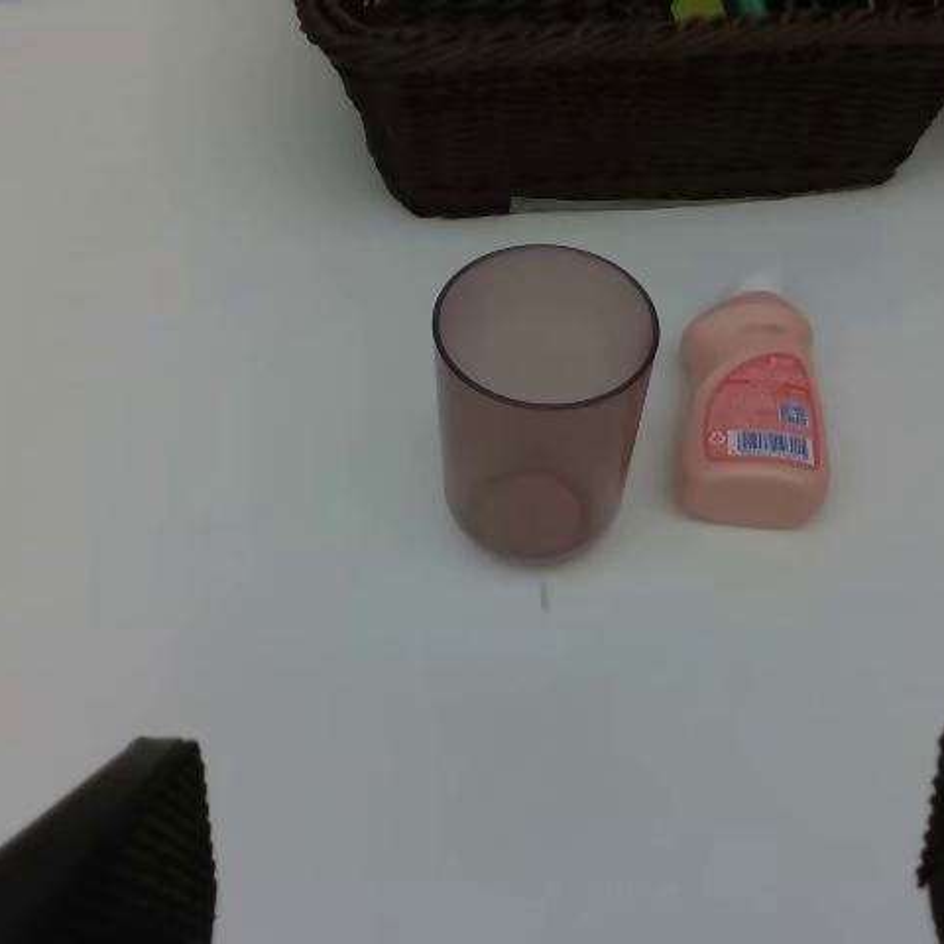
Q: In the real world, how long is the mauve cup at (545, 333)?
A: 0.109 m.
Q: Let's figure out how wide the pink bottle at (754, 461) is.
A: 0.048 m.
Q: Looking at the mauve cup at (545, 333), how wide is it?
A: 0.062 m.
